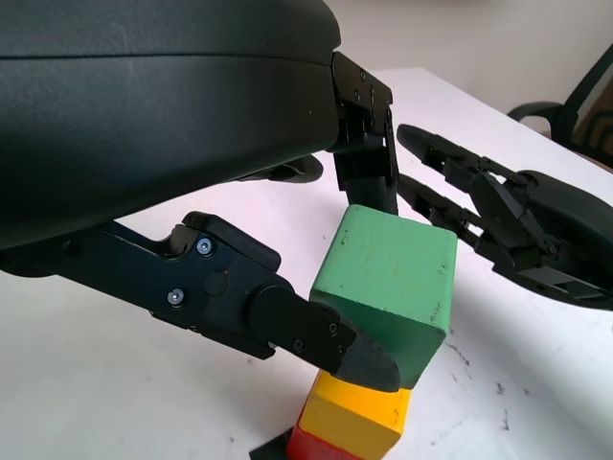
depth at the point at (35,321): 266 millimeters
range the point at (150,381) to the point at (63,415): 51 millimeters
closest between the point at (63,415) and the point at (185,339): The point at (63,415)
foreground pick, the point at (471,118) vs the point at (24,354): The point at (24,354)
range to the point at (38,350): 252 millimeters
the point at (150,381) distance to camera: 249 millimeters
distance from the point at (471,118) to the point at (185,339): 567 millimeters
